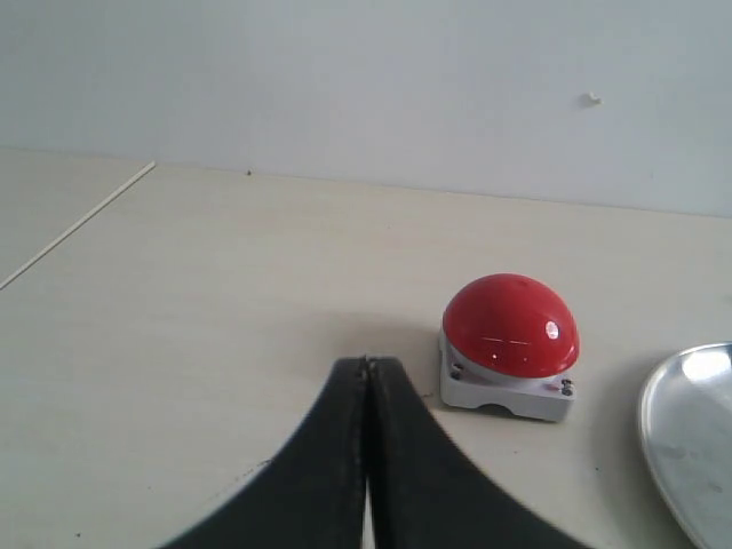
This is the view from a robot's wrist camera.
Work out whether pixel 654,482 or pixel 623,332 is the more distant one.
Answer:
pixel 623,332
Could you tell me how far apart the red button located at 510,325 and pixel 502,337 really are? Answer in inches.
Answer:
0.4
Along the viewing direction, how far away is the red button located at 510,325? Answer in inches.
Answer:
14.2
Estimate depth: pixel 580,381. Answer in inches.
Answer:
16.5
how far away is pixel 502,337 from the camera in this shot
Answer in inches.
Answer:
14.1
